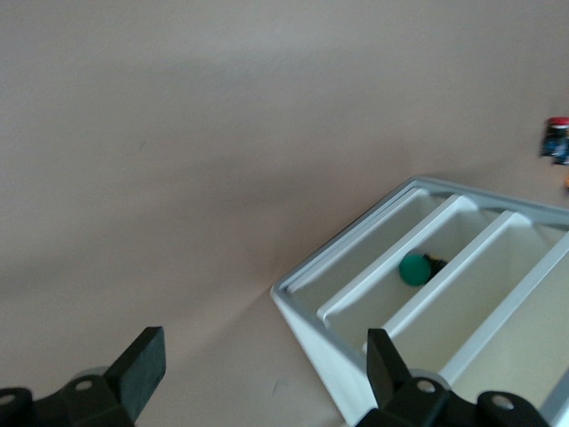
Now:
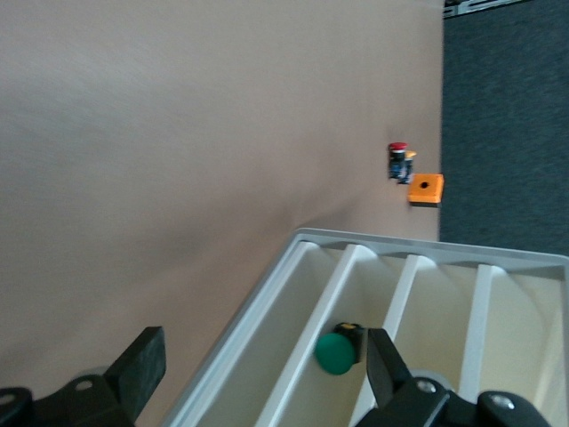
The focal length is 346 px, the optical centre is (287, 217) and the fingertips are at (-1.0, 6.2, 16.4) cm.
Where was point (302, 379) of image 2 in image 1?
[383, 279]
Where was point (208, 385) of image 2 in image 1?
[314, 266]
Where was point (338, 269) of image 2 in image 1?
[435, 211]
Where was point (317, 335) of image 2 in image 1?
[404, 253]
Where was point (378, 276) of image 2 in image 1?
[476, 227]
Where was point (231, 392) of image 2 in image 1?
[330, 276]
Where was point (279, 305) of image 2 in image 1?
[382, 230]
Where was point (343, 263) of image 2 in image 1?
[442, 208]
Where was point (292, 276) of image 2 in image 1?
[399, 211]
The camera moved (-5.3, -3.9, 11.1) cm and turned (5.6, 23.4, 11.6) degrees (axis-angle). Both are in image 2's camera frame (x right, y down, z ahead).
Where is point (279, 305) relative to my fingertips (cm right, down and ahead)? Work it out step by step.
In image 1: (382, 230)
Lens distortion: small
Corrected for the turn = (382, 230) rotated by (-5.6, -23.4, -11.6) degrees = (243, 259)
Shift in y = 259 - 305 = -46 px
Pixels from centre = 259 - 217 = 42 px
Depth = (focal length × move down - pixels from centre × move ahead) / shift = (346 × (-3.9) - 42 × 11.1) / (-46) = (-1349.4 - 466.2) / (-46) = -1815.6 / (-46) = 39.5 cm
Right of the camera = (x - centre x) × depth / focal length = (279 - 287) × 39.5 / 346 = -0.9 cm
Down from the camera = (y - centre y) × depth / focal length = (305 - 217) × 39.5 / 346 = 10.0 cm
From the fingertips = (right, down, depth) - fingertips = (-0.9, 10.0, 39.5) - (-1.0, 6.2, 16.4) = (0.1, 3.8, 23.1) cm
Between the fingers? no
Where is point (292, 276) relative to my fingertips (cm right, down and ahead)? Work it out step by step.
In image 1: (399, 211)
Lens distortion: small
Corrected for the turn = (399, 211) rotated by (-5.6, -23.4, -11.6) degrees = (255, 237)
Shift in y = 237 - 276 = -39 px
Pixels from centre = 237 - 217 = 20 px
Depth = (focal length × move down - pixels from centre × move ahead) / shift = (346 × (-3.9) - 20 × 11.1) / (-39) = (-1349.4 - 222) / (-39) = -1571.4 / (-39) = 40.3 cm
Right of the camera = (x - centre x) × depth / focal length = (292 - 287) × 40.3 / 346 = 0.6 cm
Down from the camera = (y - centre y) × depth / focal length = (276 - 217) × 40.3 / 346 = 6.9 cm
From the fingertips = (right, down, depth) - fingertips = (0.6, 6.9, 40.3) - (-1.0, 6.2, 16.4) = (1.6, 0.7, 23.9) cm
Between the fingers? no
